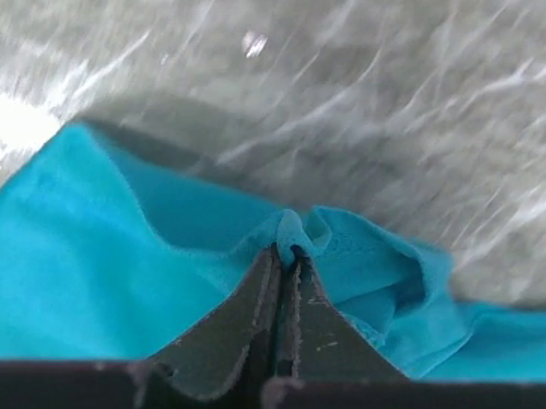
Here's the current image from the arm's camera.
The point at 212,328 vs the point at 468,176: is the first one farther from the camera?
A) Yes
B) No
=> B
Give me the depth of the point at 110,244.
A) 0.22 m
B) 0.06 m
C) 0.12 m
D) 0.39 m
=> A
Could you estimate how far the point at 57,203 is from the camera?
A) 0.45 m
B) 0.21 m
C) 0.99 m
=> B
is the point at 513,121 further away than 0.5 m from cam
A) Yes
B) No
=> B
i need the depth for the point at 268,96
A) 0.12 m
B) 0.20 m
=> B
Estimate the camera's range to the point at 414,8.
A) 0.19 m
B) 0.10 m
C) 0.05 m
=> A
Please give distance of the point at 212,328 from the point at 513,121.
A) 0.16 m
B) 0.11 m
C) 0.24 m
D) 0.37 m
=> A
